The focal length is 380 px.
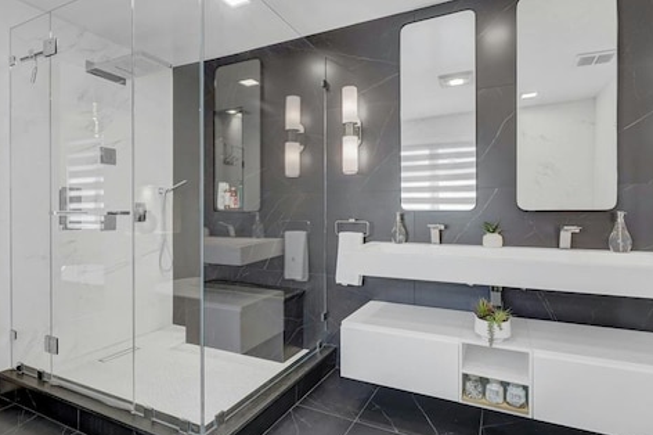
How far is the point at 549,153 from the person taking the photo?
7.47 ft

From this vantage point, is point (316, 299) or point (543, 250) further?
point (316, 299)

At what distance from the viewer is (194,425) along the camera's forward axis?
1722mm

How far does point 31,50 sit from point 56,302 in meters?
1.62

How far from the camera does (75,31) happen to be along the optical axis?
2.41 metres

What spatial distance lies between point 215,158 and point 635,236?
231 centimetres

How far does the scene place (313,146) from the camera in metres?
2.71

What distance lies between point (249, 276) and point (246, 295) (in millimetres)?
120

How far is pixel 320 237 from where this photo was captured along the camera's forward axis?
9.18 ft

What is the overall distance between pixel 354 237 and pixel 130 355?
158 centimetres

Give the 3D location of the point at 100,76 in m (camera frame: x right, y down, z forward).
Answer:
(-1.45, -0.90, 2.38)

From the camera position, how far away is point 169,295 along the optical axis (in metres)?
2.32

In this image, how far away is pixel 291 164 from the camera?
8.39 feet

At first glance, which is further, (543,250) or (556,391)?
(543,250)

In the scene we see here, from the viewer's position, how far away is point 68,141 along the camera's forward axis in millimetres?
2346

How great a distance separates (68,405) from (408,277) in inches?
77.1

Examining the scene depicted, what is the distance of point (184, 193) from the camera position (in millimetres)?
2083

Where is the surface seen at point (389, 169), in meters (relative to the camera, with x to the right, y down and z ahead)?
(0.44, -0.34, 2.69)

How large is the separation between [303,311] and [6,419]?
1.81 m

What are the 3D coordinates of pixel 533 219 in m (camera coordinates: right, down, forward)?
(1.23, 0.01, 2.32)

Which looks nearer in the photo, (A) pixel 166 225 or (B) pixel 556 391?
(B) pixel 556 391
